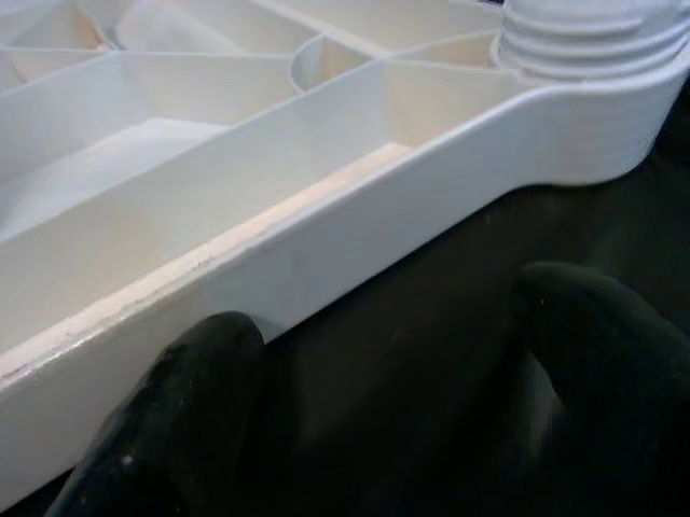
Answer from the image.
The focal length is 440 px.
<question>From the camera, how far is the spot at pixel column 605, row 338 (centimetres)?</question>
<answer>The distance from the camera to the spot at pixel column 605, row 338 is 6.9 cm.</answer>
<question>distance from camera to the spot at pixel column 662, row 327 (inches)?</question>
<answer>From the viewpoint of this photo, the spot at pixel column 662, row 327 is 2.6 in away.</answer>
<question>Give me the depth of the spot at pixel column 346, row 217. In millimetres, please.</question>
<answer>The spot at pixel column 346, row 217 is at a depth of 97 mm.</answer>
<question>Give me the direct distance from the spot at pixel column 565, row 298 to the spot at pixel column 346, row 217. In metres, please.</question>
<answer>The segment joining the spot at pixel column 565, row 298 and the spot at pixel column 346, row 217 has a length of 0.046 m.</answer>
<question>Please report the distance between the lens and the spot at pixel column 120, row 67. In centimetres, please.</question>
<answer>From the lens, the spot at pixel column 120, row 67 is about 19.1 cm away.</answer>
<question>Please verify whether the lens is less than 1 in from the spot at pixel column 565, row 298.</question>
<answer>No.</answer>
